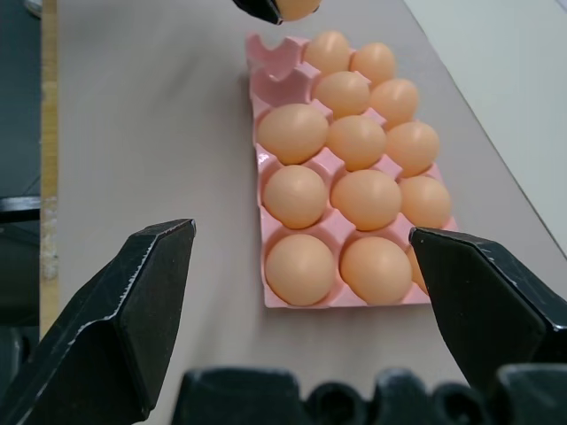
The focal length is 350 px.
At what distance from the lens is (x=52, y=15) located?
27.9 cm

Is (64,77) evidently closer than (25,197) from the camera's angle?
Yes

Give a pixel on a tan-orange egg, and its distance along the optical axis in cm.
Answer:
(301, 268), 18.2 cm

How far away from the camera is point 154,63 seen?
0.281 m

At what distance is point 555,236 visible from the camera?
299 millimetres

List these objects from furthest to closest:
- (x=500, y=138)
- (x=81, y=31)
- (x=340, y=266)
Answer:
1. (x=500, y=138)
2. (x=81, y=31)
3. (x=340, y=266)

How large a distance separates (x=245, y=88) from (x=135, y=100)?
0.292 feet

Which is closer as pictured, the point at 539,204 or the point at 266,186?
the point at 266,186

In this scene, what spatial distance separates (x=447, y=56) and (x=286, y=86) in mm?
244

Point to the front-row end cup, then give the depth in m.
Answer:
(275, 61), 0.300 m

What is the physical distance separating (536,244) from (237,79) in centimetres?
28.8

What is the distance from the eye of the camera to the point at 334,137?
237 millimetres

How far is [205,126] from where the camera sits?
0.264m

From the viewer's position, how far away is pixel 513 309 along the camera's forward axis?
6.3 cm

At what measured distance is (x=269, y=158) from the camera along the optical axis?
0.725ft

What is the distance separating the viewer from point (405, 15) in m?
0.426

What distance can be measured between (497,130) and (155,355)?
1.297 ft

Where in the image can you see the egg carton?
(258, 156)

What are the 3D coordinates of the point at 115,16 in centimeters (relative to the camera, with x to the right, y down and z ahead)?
(-14.1, -16.8, 29.7)

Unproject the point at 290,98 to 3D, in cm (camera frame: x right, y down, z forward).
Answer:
(0.9, -8.9, 27.4)
